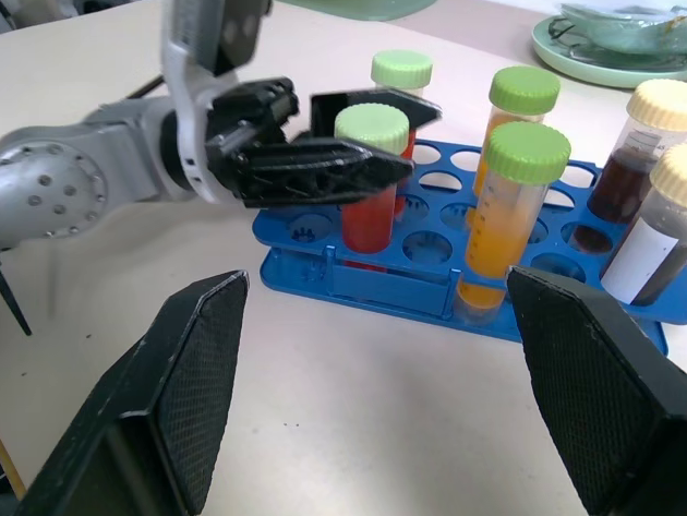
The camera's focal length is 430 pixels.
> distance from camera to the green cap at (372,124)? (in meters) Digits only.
0.187
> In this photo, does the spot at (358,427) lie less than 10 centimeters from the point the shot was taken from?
No.
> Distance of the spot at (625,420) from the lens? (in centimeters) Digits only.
6.2
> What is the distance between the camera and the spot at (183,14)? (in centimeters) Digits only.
16.9
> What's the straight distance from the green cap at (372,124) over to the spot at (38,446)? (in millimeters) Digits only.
220
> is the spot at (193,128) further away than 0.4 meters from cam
No.
